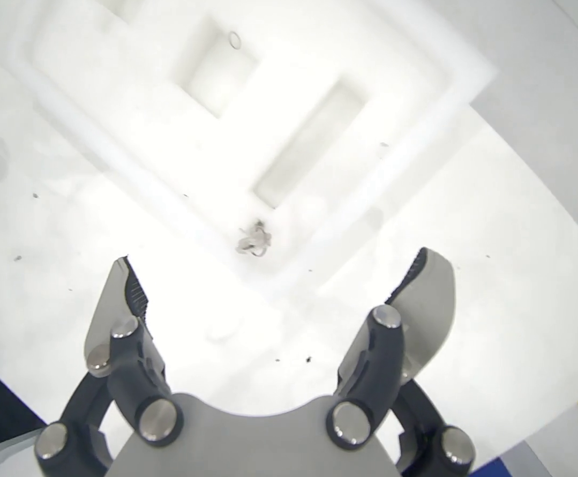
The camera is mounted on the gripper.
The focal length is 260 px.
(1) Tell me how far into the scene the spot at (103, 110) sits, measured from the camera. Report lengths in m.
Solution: 0.179 meters
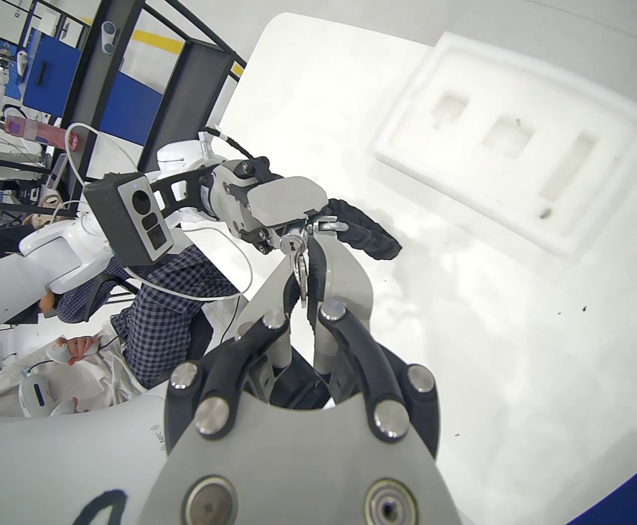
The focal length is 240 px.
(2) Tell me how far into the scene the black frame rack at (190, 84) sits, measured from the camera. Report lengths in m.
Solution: 0.988 meters
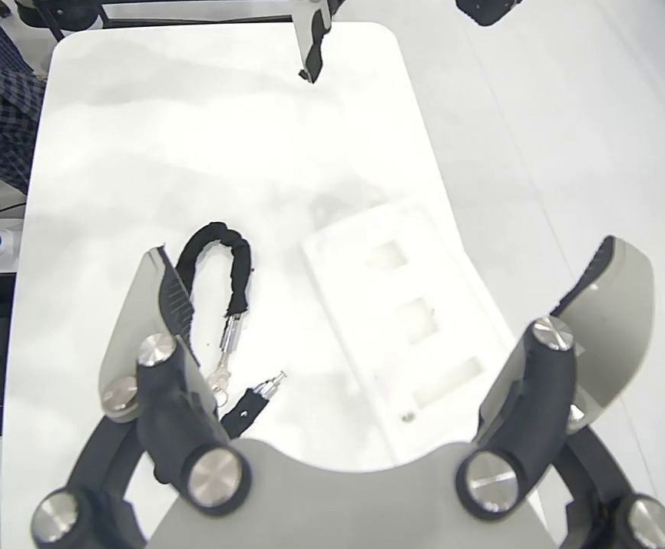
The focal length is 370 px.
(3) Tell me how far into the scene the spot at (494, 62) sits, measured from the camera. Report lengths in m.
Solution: 1.466 meters
